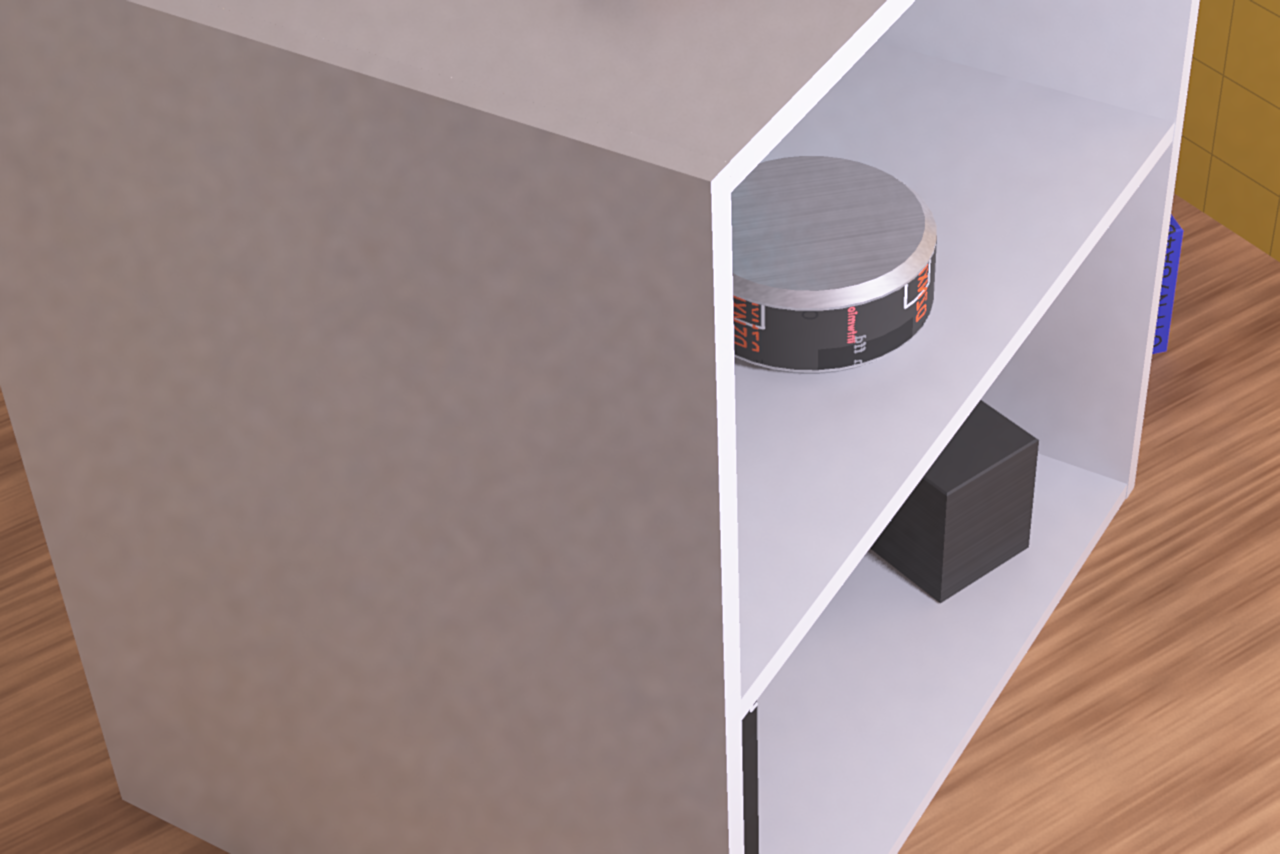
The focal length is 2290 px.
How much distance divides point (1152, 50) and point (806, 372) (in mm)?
206

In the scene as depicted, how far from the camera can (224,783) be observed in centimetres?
83.8

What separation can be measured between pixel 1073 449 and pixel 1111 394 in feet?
0.129

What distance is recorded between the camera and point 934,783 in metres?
0.871

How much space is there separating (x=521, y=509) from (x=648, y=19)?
5.66 inches

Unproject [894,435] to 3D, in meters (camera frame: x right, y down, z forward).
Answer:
(0.082, 0.003, 0.740)

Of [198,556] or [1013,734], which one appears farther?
[1013,734]

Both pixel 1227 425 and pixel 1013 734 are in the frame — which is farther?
pixel 1227 425

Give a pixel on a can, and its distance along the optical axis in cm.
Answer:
(828, 264), 75.3 cm

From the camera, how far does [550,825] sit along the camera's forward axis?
28.91 inches

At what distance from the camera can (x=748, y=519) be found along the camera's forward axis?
71.4 cm

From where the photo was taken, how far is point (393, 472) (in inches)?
26.17

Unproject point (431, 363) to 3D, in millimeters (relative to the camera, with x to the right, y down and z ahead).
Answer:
(-57, -17, 625)

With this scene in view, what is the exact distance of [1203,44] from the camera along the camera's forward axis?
4.581ft

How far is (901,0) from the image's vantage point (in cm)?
59.5

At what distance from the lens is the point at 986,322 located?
78.2 cm

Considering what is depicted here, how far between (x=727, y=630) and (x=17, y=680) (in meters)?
0.423

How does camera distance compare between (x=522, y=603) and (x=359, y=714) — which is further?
(x=359, y=714)
